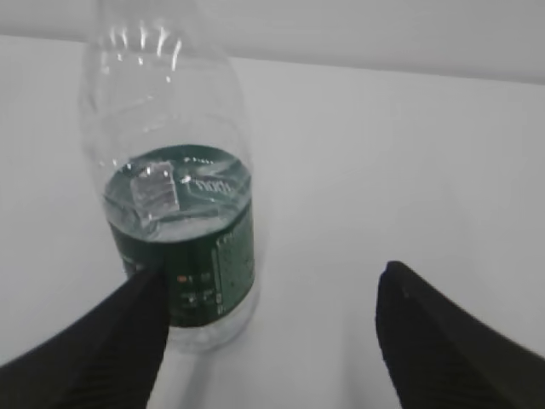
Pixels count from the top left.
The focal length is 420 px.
- foreground pick, the spot at pixel (453, 91) vs the spot at pixel (314, 260): the spot at pixel (314, 260)
- closer to viewer the spot at pixel (79, 84) vs the spot at pixel (363, 222): the spot at pixel (363, 222)
- depth of the spot at pixel (495, 164): 30 cm
- foreground pick, the spot at pixel (340, 186) vs the spot at pixel (324, 380): the spot at pixel (324, 380)
- the spot at pixel (453, 91)–the spot at pixel (79, 84) distance: 34 cm
